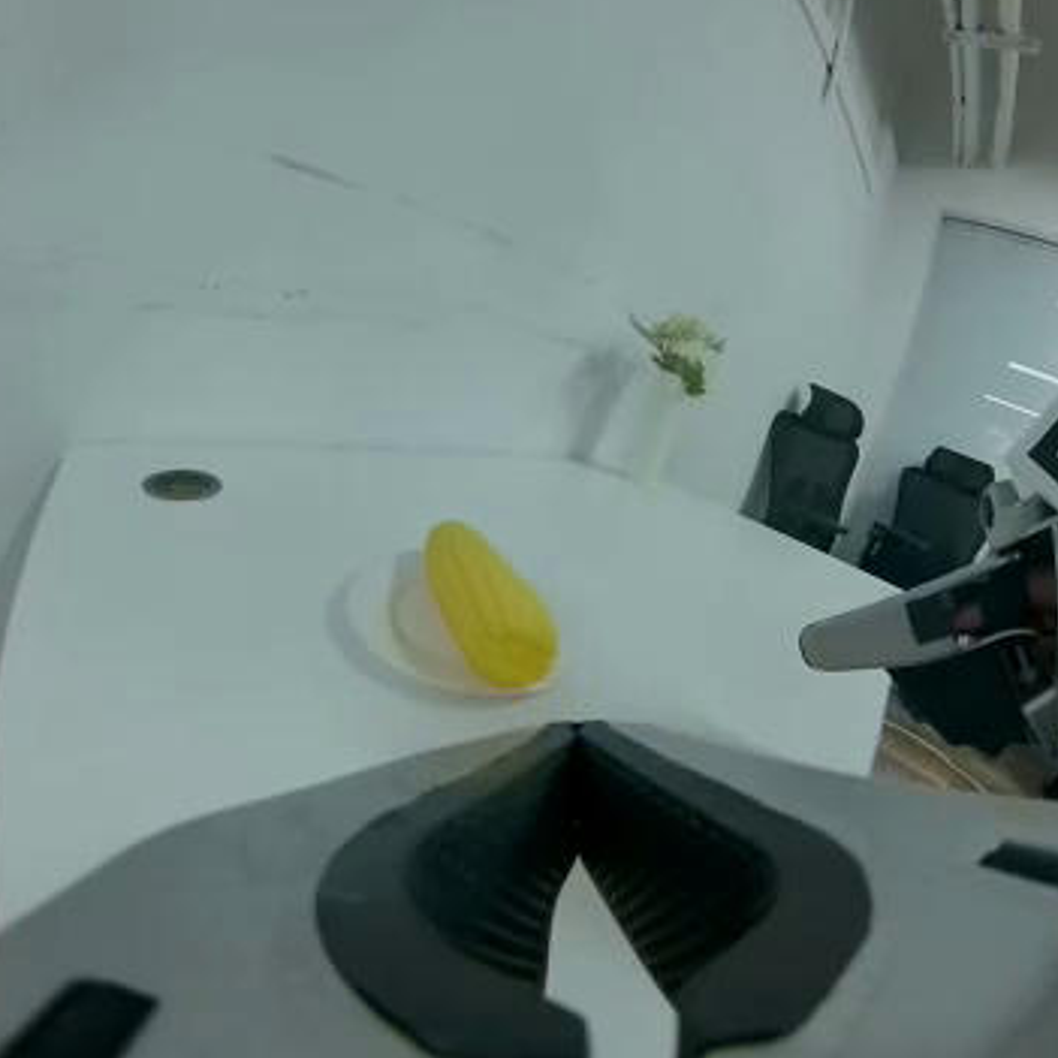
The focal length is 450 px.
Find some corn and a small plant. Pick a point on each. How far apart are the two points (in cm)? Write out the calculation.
Corn: at (495, 616), depth ≈ 22.5 cm
Small plant: at (685, 342), depth ≈ 76.0 cm
Gap across the image ≈ 42.4 cm
Depth gap = 76.0 - 22.5 = 53.5 cm
Straight-line distance = √(gap across the image² + depth gap²) = √(42.4² + 53.5²) = 68.3 cm
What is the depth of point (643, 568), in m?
0.469
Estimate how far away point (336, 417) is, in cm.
53.2
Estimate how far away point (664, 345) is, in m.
0.780
